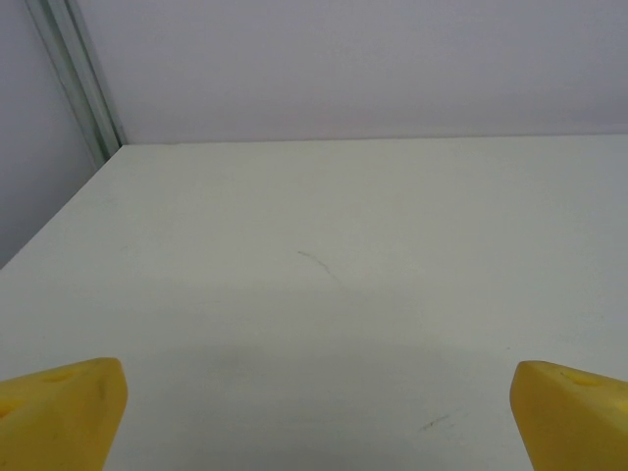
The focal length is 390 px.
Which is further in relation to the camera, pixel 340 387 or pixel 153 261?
pixel 153 261

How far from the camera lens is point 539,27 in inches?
15.82

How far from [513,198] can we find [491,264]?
9.7 centimetres

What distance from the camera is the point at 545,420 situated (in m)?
0.080

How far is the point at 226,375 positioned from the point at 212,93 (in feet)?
1.162

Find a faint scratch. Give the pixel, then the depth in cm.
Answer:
(320, 263), 28.2 cm

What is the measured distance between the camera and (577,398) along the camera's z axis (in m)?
0.071

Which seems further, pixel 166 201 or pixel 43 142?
pixel 43 142

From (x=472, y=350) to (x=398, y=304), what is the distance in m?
0.051

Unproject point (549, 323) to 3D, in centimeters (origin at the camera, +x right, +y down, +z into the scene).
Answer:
(14.3, 5.3, 22.9)

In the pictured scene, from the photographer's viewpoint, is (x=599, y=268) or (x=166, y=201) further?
(x=166, y=201)

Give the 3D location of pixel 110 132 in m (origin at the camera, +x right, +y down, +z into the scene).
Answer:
(-0.247, -0.126, 0.470)

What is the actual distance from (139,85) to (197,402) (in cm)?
39.5

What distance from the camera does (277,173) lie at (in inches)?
15.52

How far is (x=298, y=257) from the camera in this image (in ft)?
0.945

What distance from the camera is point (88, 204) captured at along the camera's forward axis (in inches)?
14.35

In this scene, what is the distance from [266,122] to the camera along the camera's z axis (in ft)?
1.562

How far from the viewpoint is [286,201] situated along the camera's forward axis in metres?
0.350
